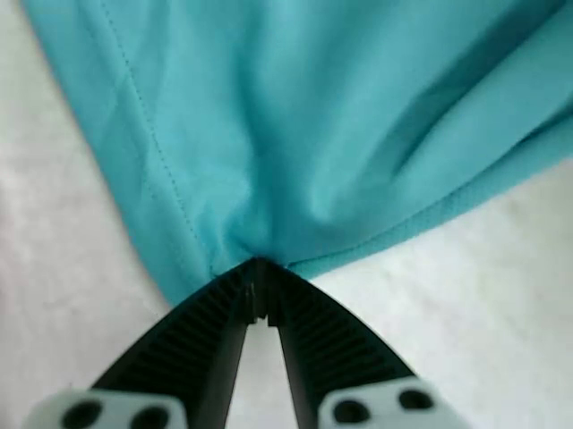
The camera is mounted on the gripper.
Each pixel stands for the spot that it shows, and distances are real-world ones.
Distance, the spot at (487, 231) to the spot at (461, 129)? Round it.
3 cm
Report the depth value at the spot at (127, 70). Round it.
12 cm
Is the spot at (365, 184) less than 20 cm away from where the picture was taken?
Yes
